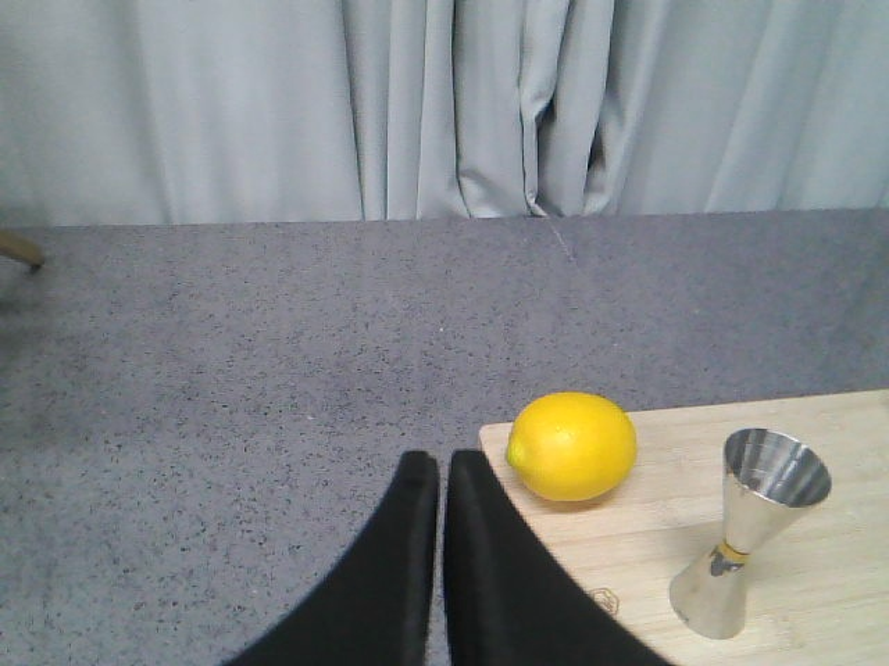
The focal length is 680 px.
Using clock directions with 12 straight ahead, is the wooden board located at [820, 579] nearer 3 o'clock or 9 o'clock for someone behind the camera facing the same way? 3 o'clock
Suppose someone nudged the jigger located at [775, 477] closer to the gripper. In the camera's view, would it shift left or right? left
